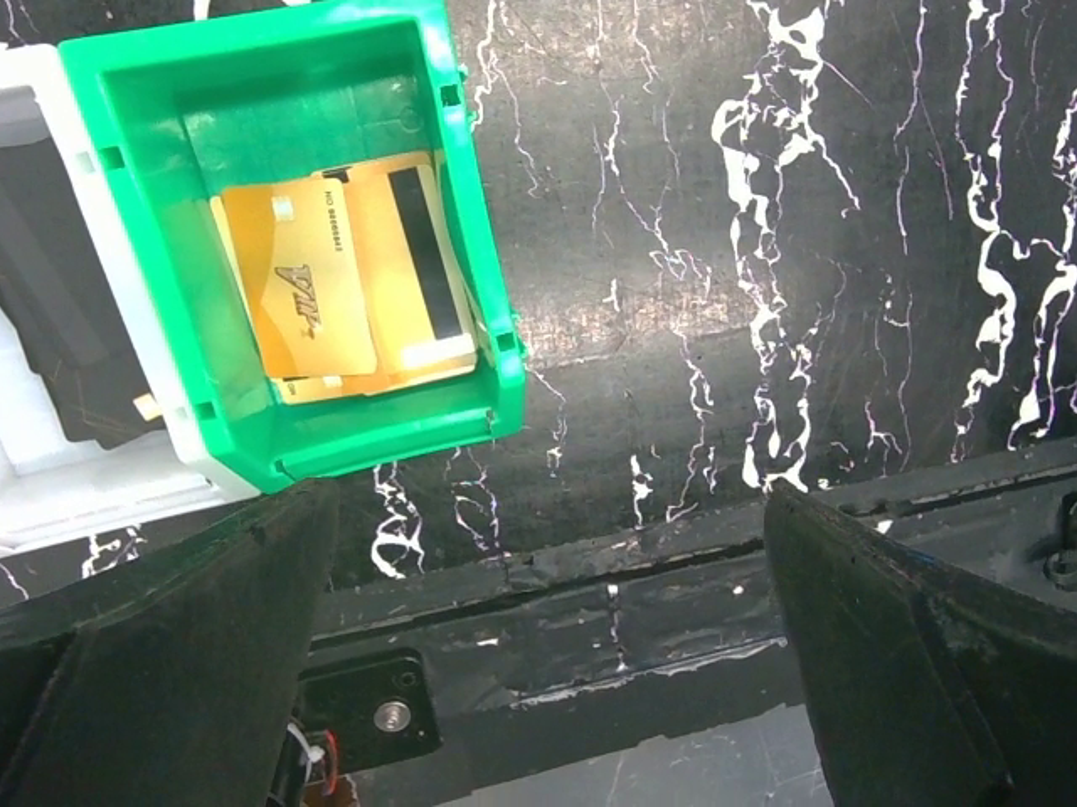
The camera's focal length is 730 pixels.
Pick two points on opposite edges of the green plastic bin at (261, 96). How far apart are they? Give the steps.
True size ≈ 11.8 cm
Edge pixels: (143, 273), (480, 191)
Size in pixels = √((480 - 143)² + (273 - 191)²) = 347 px
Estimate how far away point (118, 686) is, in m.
0.077
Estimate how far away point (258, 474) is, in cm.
30.0
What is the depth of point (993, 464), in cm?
44.0
